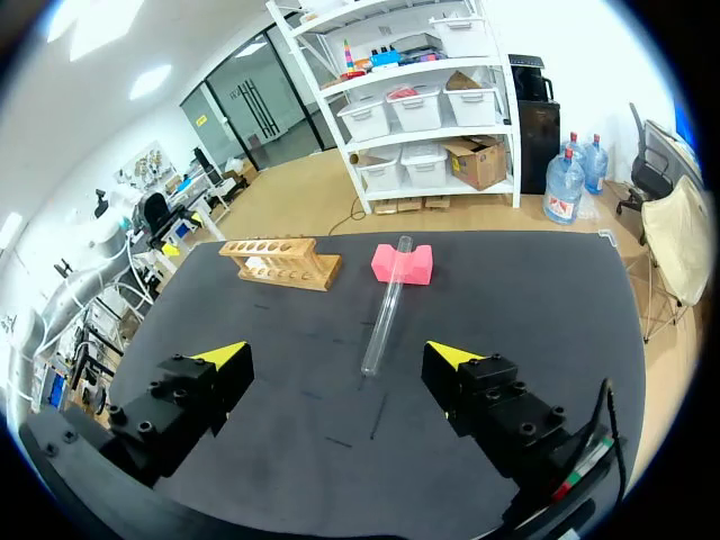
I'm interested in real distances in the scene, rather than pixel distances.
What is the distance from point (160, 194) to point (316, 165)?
9.595ft

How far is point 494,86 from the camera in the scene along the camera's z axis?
3.319 feet

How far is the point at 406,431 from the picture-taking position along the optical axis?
7.93 inches

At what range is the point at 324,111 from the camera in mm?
1294

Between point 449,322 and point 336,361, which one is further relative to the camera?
point 336,361

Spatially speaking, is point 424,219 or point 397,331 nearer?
point 397,331

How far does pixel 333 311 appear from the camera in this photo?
0.354m

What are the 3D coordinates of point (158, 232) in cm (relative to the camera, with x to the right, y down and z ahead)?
(-43.6, -6.9, 42.7)

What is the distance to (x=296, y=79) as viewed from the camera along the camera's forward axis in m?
2.623

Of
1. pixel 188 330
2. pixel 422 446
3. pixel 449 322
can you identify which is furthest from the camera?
pixel 188 330

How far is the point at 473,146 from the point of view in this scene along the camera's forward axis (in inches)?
47.13

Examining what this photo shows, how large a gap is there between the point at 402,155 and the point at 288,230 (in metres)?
1.227

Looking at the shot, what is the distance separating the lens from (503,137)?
1150mm

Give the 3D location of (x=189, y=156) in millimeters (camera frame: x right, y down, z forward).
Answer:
(-3324, -2255, 3941)

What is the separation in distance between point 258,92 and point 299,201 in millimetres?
2294

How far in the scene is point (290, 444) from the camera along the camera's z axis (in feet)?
0.741

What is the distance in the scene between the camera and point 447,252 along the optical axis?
1.142ft

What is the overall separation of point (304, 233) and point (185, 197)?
2227 millimetres

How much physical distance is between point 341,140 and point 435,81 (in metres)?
0.824

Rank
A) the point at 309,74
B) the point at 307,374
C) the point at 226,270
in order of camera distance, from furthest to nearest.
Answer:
the point at 309,74 → the point at 226,270 → the point at 307,374

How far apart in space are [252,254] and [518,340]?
420mm

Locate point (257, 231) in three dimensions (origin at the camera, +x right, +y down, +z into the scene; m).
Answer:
(-0.945, -0.333, 2.438)

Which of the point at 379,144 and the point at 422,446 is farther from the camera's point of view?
the point at 379,144
